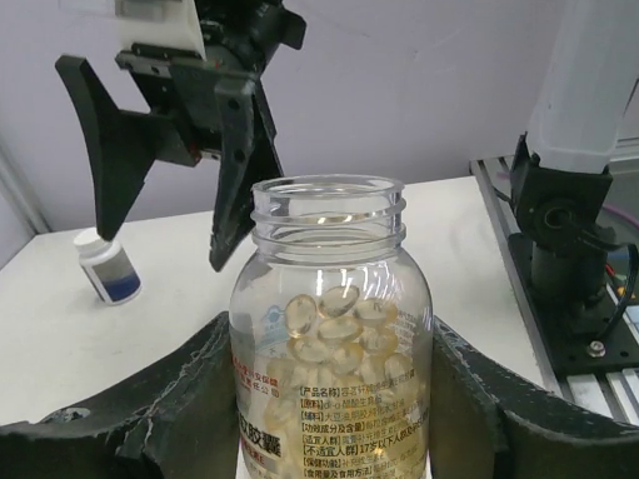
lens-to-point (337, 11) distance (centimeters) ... 63.7
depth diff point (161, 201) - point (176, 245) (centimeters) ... 11.6
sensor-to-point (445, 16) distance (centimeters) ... 62.7
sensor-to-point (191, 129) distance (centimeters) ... 36.0
